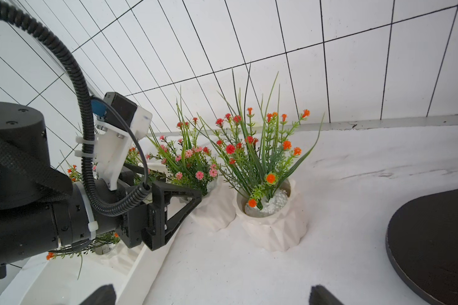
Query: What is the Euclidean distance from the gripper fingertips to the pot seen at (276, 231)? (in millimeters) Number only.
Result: 182
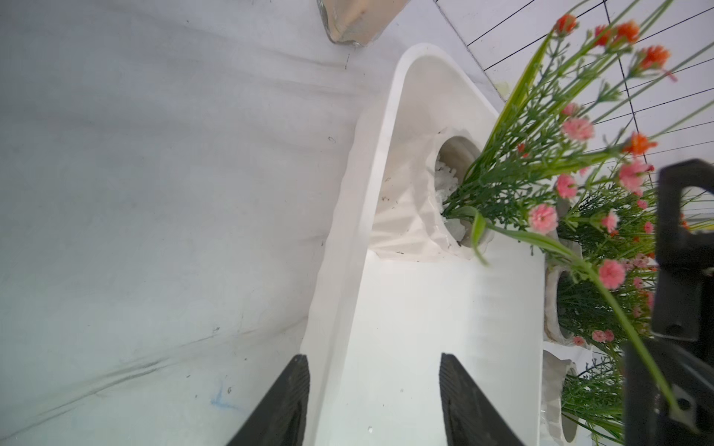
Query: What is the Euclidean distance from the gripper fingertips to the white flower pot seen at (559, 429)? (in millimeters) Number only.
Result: 289
